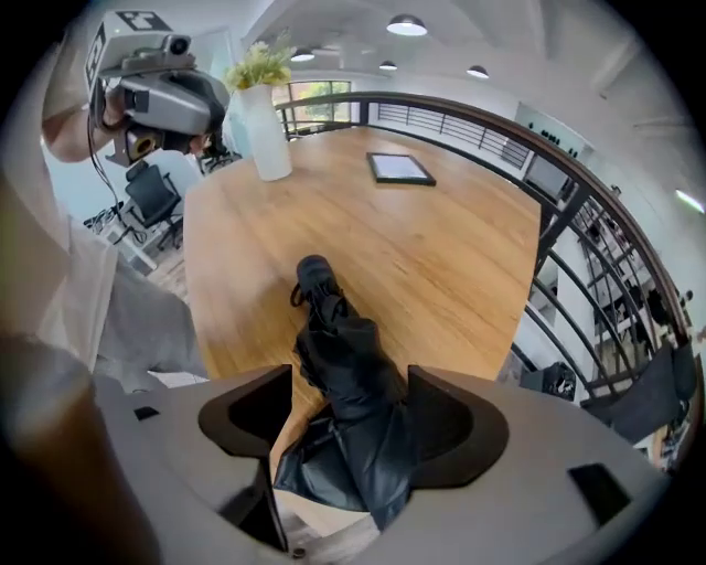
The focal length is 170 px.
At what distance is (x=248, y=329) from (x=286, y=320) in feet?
0.167

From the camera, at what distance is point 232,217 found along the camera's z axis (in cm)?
31.0

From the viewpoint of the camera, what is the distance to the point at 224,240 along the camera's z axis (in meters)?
0.272

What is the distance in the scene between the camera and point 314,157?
484 mm

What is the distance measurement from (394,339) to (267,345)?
0.482 ft

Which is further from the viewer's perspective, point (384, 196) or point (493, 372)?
point (384, 196)

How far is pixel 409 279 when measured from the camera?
0.734ft

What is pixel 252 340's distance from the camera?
178mm

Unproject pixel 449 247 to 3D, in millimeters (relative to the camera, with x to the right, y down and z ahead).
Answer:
(167, -60, 260)

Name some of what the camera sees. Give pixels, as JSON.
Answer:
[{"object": "railing", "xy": [553, 166]}, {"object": "umbrella", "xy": [337, 354]}]

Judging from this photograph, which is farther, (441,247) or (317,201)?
(317,201)

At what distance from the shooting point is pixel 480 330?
182 millimetres

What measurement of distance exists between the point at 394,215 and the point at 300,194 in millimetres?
216

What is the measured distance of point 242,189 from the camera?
384 millimetres

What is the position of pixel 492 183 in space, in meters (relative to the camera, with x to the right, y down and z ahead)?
(0.513, -0.362, 0.448)

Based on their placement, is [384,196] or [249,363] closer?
[249,363]

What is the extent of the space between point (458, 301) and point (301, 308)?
0.208 meters

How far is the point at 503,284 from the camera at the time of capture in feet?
0.723
